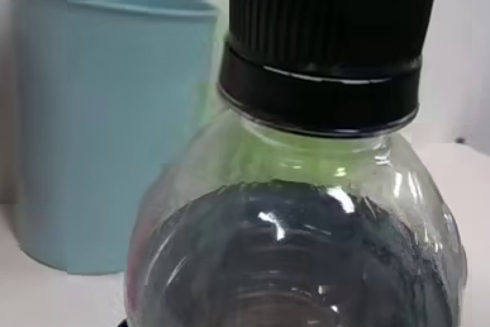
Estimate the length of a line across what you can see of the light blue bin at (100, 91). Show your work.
Real size ≈ 13.8 cm
Opposite edges: (19, 124), (198, 124)
Size in pixels = 198 − 19 = 179 px
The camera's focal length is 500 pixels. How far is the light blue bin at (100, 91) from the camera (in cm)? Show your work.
Distance = focal length × real size / size in pixels = 500 × 13.8 / 179 = 38.5 cm
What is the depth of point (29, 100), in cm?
37.0
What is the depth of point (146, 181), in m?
0.40
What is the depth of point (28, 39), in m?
0.35
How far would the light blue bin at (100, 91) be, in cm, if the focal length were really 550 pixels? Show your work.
Distance = focal length × real size / size in pixels = 550 × 13.8 / 179 = 42.4 cm
